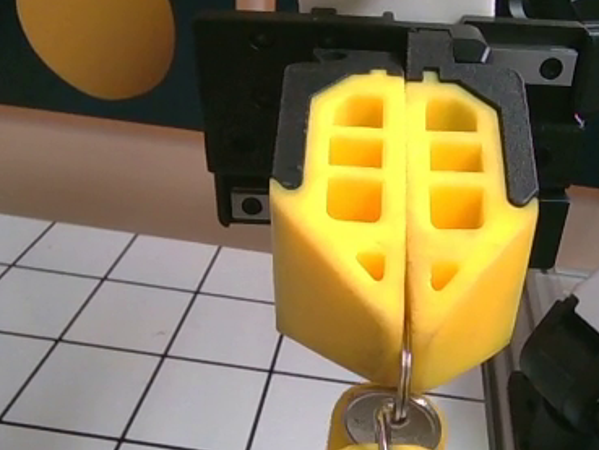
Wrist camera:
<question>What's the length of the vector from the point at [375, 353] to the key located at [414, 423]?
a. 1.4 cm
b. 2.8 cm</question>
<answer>a. 1.4 cm</answer>
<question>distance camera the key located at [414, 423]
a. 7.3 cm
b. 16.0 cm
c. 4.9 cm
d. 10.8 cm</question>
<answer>d. 10.8 cm</answer>
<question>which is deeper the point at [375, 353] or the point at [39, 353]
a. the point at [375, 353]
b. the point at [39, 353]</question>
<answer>b. the point at [39, 353]</answer>
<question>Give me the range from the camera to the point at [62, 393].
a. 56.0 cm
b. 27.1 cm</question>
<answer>a. 56.0 cm</answer>
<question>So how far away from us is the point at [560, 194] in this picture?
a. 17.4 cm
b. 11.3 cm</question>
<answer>a. 17.4 cm</answer>
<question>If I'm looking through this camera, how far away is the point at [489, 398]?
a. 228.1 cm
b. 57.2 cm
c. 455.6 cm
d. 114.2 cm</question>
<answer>b. 57.2 cm</answer>
